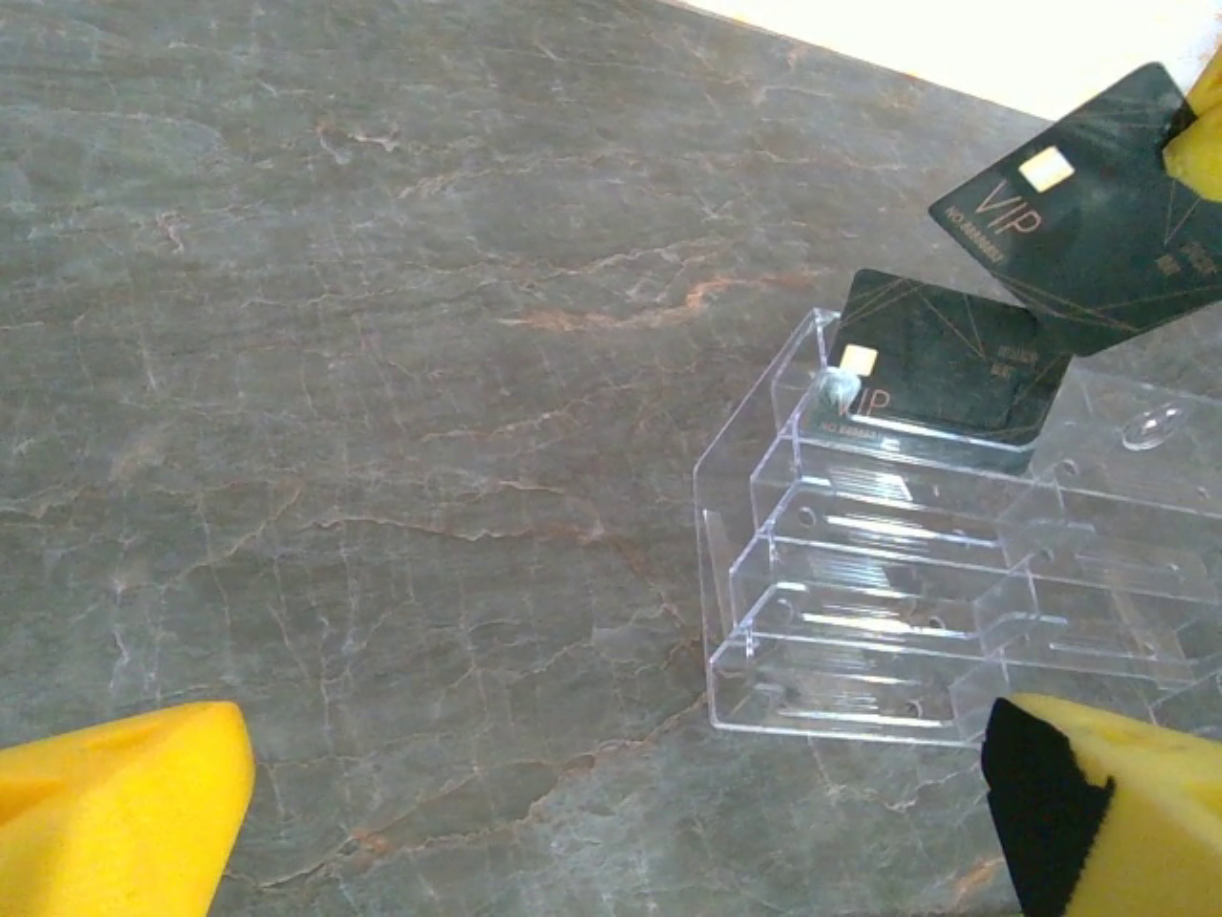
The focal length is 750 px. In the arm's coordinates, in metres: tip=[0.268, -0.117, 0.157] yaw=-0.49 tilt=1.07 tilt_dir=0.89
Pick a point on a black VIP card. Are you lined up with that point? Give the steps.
Black VIP card: at (1098, 213)
Spot straight below the gripper: (448, 860)
Error right in the image ~ 0.124 m
Error up in the image ~ 0.132 m
Image right, in the arm's axes = (cos(yaw), sin(yaw)) = (cos(-0.49), sin(-0.49)) = (0.882, -0.471)
Image up, in the arm's axes = (-sin(yaw), cos(yaw)) = (0.471, 0.882)
Move = error right * image right + error up * image up = 0.124 * (0.882, -0.471) + 0.132 * (0.471, 0.882) = (0.172, 0.058) m
Target = tip + move = (0.268, -0.117) + (0.172, 0.058) = (0.440, -0.059) m
Distance to move = sqrt(0.172**2 + 0.058**2) = 0.182 m
Lined up (within 0.02 m)? 0.182 >= 0.02, so no
